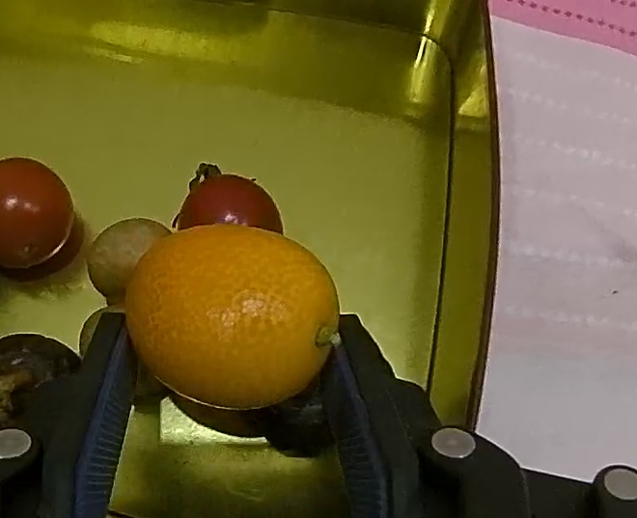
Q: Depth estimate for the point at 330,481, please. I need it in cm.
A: 14.8 cm
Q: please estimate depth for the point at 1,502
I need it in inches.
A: 2.5 in
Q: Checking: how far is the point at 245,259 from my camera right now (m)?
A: 0.105 m
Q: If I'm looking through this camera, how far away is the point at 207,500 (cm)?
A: 14.3 cm
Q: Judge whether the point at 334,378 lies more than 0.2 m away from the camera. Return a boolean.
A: false
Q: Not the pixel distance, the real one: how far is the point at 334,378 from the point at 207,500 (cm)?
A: 6.2 cm
